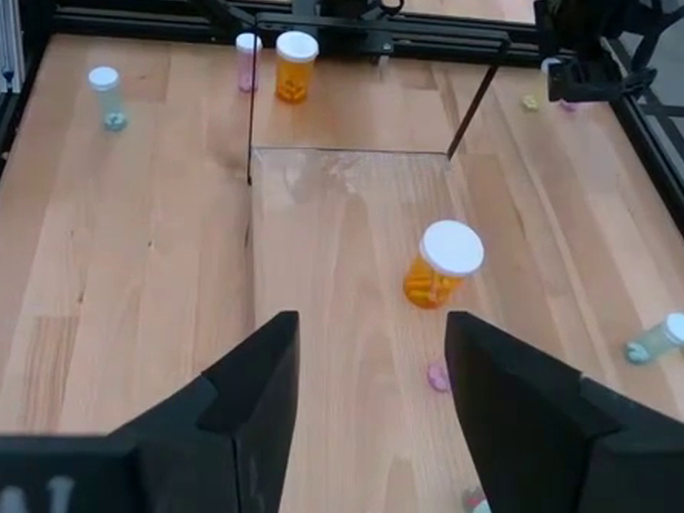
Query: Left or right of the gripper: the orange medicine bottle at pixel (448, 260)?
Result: Easy: right.
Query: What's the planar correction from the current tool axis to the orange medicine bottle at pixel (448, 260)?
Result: You'd move 81 mm right and 72 mm down.
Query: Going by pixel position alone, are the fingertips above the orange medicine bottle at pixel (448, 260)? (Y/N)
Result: N.
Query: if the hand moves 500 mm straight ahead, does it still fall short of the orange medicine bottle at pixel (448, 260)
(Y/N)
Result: N
